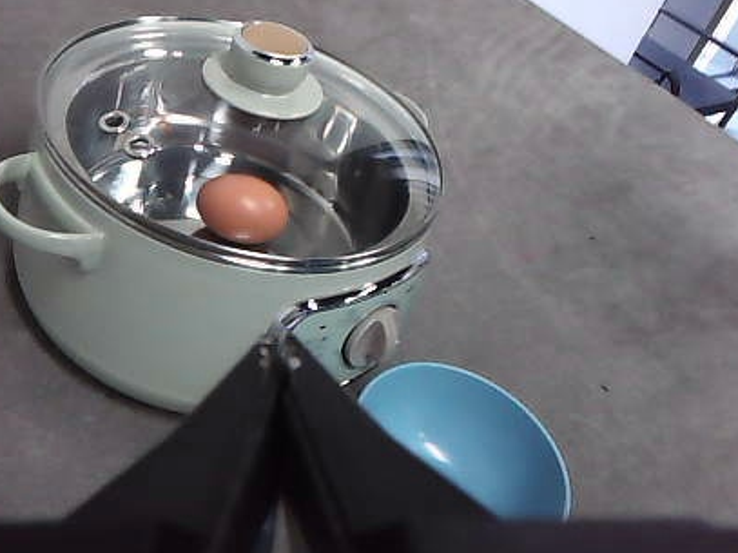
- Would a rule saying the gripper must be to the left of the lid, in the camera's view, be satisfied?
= no
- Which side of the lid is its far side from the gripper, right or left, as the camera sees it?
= left
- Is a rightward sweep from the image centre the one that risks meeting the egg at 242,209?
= no
